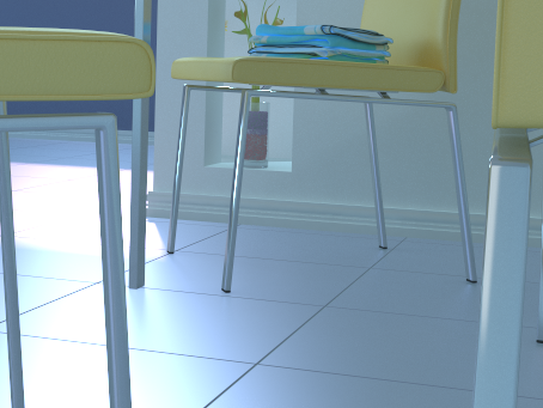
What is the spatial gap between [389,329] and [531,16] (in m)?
0.97

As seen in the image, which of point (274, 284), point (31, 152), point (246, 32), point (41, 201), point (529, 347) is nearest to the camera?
point (529, 347)

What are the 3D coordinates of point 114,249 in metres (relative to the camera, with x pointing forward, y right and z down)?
(0.68, -0.10, 0.03)

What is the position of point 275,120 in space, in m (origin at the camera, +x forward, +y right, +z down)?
(2.82, 0.01, -0.22)

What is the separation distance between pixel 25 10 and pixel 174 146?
110 inches

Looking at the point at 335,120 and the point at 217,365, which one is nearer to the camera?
the point at 217,365

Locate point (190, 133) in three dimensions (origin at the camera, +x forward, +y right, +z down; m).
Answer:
(2.51, -0.19, -0.17)

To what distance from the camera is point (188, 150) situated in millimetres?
2520

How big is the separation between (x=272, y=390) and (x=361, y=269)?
78 centimetres

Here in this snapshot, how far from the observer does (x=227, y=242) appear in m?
1.72

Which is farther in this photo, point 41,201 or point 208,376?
point 41,201

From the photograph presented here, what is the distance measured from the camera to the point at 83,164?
3.85 metres

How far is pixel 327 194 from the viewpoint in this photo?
2436 mm

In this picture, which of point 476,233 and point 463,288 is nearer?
point 463,288

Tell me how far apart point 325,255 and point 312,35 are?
49 centimetres

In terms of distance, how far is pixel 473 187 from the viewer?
92.1 inches

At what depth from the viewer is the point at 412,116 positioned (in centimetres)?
236

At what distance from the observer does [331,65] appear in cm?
174

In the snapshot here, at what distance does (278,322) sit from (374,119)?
95cm

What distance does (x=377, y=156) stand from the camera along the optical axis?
2167 millimetres

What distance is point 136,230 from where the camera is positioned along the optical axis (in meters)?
1.71

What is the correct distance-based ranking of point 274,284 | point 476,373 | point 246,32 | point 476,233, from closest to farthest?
point 476,373 → point 274,284 → point 476,233 → point 246,32

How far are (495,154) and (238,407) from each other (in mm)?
609
